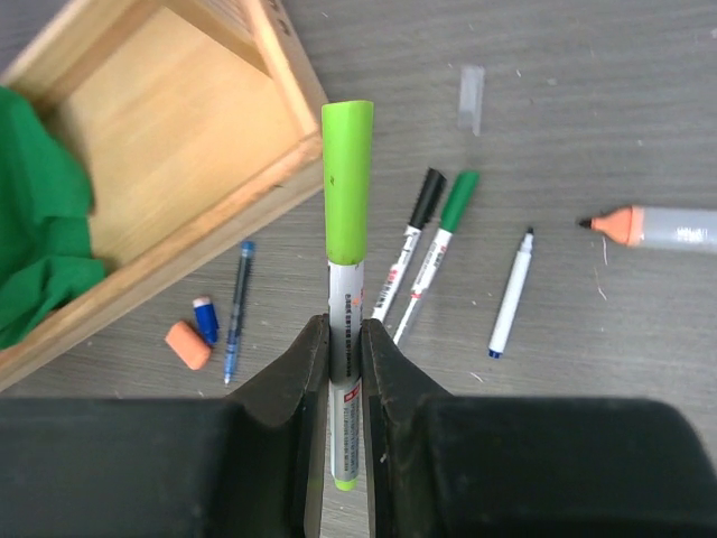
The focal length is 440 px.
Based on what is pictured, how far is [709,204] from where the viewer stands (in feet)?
0.814

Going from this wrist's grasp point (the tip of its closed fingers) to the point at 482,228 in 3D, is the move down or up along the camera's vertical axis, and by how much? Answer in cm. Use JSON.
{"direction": "up", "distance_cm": 4.9}

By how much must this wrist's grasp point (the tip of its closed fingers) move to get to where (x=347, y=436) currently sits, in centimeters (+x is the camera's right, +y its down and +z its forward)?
(0.1, 3.8, 0.3)

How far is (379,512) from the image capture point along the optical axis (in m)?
0.070

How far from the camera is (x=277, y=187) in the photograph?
0.972 ft

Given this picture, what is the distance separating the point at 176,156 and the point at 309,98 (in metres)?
0.156

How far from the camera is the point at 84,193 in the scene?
1.348ft

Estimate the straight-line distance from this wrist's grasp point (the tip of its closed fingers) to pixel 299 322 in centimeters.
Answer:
20.5

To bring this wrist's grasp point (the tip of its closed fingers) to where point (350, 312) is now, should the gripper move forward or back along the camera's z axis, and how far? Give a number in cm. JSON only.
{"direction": "back", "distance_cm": 2.3}

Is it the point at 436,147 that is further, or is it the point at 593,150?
the point at 436,147

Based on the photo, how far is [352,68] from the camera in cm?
32.6

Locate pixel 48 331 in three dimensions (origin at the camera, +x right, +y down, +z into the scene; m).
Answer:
(-0.266, 0.050, 0.381)

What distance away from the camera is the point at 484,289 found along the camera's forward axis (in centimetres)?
29.6

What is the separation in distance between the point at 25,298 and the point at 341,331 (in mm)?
383

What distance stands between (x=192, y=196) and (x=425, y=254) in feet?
0.683

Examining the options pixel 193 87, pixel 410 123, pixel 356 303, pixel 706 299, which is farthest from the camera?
pixel 193 87

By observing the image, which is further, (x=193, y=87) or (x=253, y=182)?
(x=193, y=87)

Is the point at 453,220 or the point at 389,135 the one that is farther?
the point at 389,135

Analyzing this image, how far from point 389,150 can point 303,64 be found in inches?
3.48

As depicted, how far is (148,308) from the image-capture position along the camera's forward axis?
40.8cm

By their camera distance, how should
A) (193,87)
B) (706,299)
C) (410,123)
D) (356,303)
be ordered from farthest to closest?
(193,87), (410,123), (706,299), (356,303)

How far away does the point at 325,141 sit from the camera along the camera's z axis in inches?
4.22

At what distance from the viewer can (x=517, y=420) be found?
33mm

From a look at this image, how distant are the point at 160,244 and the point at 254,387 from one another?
0.280 m

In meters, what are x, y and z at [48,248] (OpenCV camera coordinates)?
(-0.290, -0.025, 0.416)

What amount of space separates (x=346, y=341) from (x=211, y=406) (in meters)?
0.092

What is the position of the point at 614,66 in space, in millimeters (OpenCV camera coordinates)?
(159, -126, 263)
